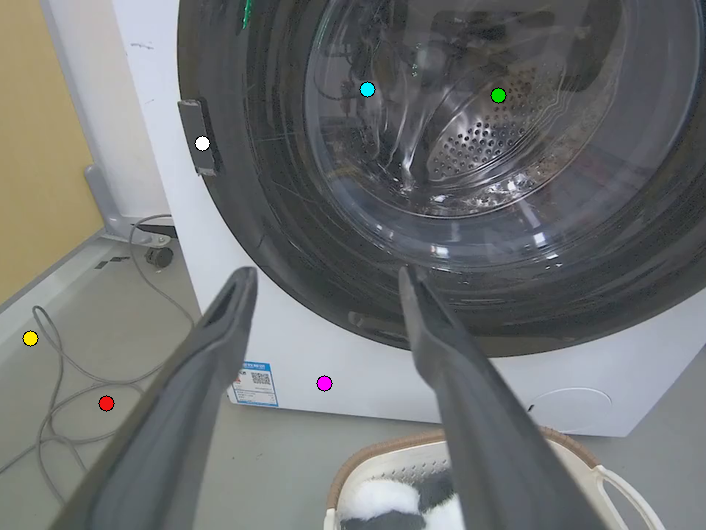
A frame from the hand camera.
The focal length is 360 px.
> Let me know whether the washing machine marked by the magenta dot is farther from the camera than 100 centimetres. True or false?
false
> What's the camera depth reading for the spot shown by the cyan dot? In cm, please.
~32.2 centimetres
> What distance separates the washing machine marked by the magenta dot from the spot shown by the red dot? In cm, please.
~42.2 centimetres
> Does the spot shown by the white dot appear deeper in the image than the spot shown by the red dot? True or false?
false
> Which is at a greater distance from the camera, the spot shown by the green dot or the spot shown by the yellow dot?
the spot shown by the yellow dot
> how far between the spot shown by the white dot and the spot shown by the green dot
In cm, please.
~26.8 centimetres
